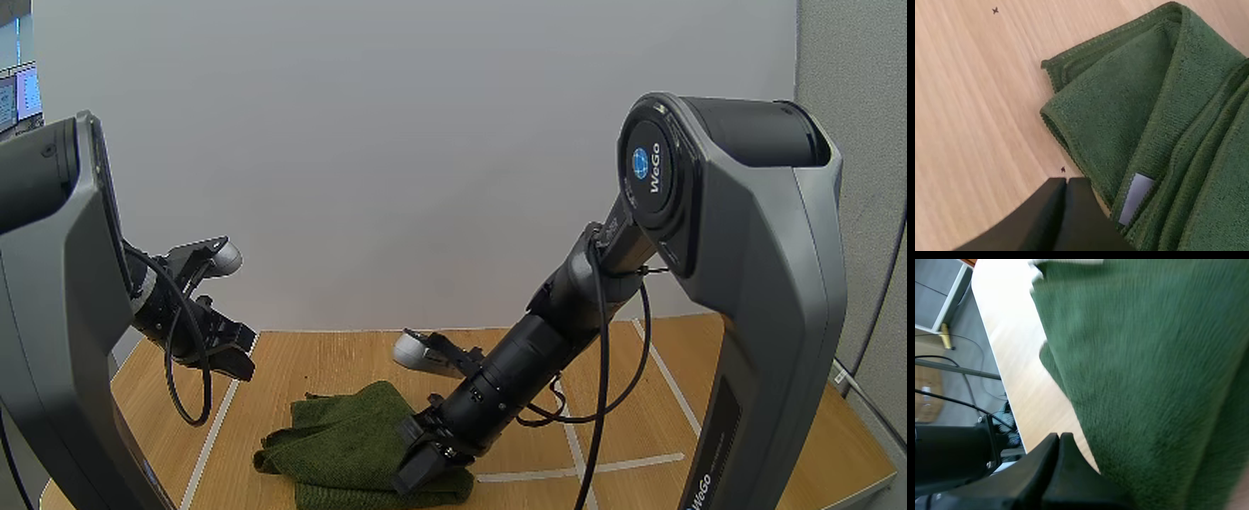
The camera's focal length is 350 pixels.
Operator: the depth at the towel located at column 1235, row 159 in m?
Robot: around 0.22 m
Operator: Based on this photo, what's the distance between the small pale grey label located at column 1135, row 199 and the spot at column 940, row 68 in m?
Robot: around 0.15 m
Operator: What is the distance between the camera and the spot at column 1101, row 132 in m?
Robot: around 0.23 m
Operator: What's the depth of the small pale grey label located at column 1135, row 199 in this frame in m?
Robot: around 0.22 m
Operator: Is the camera more than 0.16 m away from the spot at column 940, row 68? (yes/no)
Robot: yes
Operator: The spot at column 960, row 89 is how far from the camera in m?
Robot: around 0.23 m
